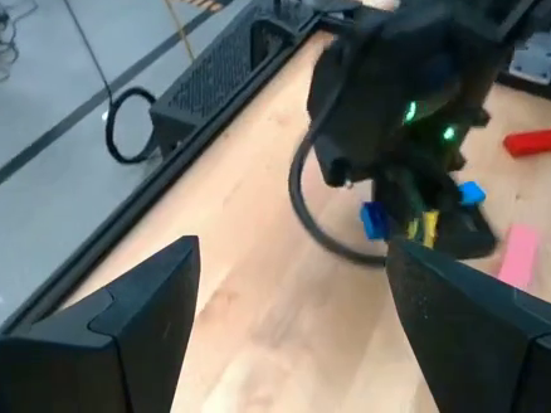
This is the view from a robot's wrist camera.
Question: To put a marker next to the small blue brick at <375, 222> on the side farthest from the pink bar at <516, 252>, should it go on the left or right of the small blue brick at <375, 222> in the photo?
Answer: left

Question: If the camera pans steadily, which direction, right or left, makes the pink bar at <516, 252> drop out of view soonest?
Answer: left

